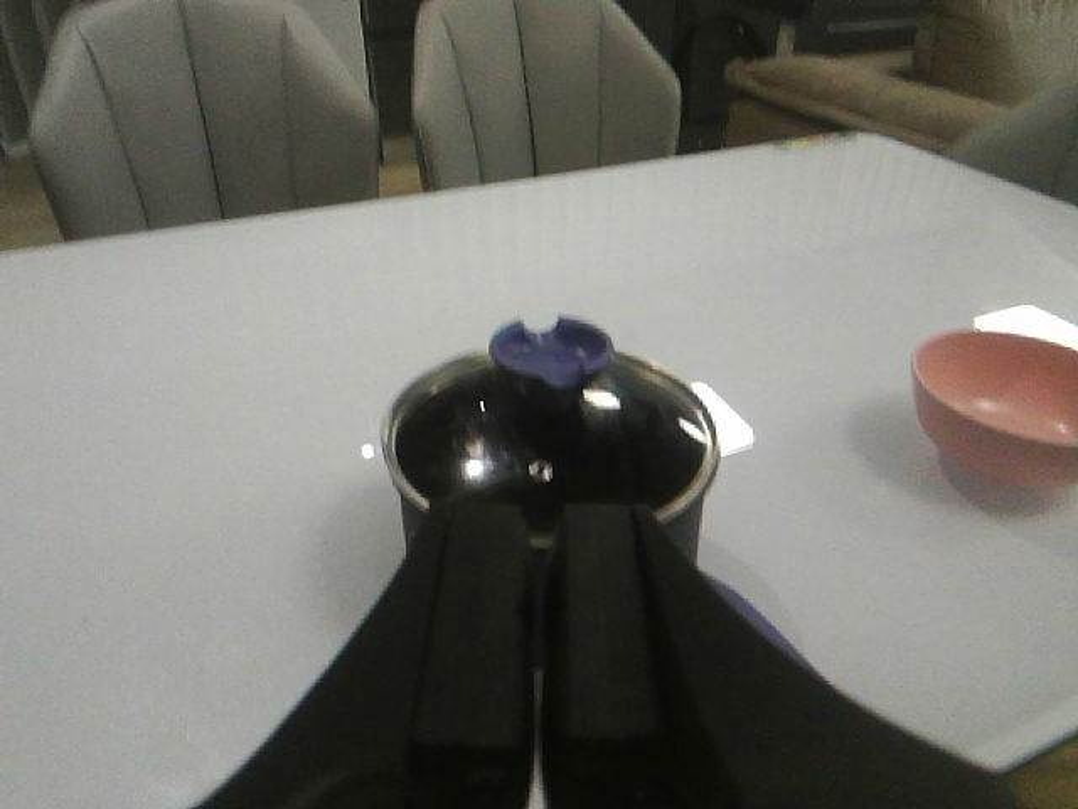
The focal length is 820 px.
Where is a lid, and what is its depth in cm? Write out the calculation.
Position in the image: (458, 430)
Edge pixels: (382, 438), (706, 412)
Span in pixels = sqrt((706 - 382)^2 + (438 - 412)^2) = 325 px
Physical span ≈ 16.7 cm
Depth = focal length * physical span / span in pixels = 820 * 16.7 / 325 = 42.1 cm
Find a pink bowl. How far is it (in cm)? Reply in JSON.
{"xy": [997, 395], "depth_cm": 55.8}
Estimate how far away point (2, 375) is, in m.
0.636
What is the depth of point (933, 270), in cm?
79.5
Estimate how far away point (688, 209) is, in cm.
93.3
